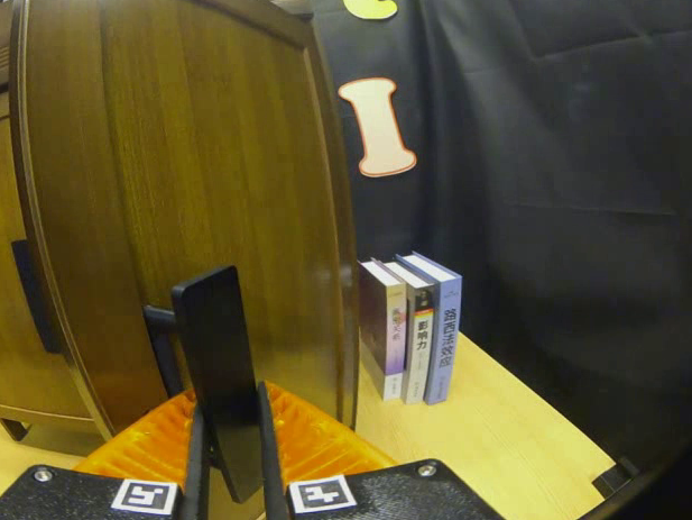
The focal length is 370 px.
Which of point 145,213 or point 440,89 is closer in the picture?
point 145,213

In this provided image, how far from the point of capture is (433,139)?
714 mm

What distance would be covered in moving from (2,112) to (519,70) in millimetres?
832

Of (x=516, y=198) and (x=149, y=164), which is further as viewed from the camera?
(x=516, y=198)

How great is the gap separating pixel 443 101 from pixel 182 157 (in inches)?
28.42

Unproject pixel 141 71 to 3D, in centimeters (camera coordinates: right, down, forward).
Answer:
(-6.2, -7.0, 8.8)

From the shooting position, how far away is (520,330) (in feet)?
2.424

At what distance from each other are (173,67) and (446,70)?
2.431 feet

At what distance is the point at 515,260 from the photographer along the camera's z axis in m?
0.734

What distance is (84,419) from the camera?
231 mm

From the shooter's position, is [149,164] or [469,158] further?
[469,158]

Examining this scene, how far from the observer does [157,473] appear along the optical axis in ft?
0.213

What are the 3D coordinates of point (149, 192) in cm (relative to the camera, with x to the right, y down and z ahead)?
(-6.0, -2.3, 9.7)

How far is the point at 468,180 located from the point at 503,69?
0.292 m

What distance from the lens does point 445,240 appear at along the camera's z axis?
2.551 ft

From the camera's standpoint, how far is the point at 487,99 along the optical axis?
672 millimetres

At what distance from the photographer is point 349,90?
677 mm

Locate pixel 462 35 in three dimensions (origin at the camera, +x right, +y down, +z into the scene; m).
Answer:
(0.308, -0.530, 0.629)

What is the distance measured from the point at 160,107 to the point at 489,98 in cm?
76.7

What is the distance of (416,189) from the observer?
74.6 cm

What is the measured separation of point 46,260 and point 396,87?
75.8 centimetres
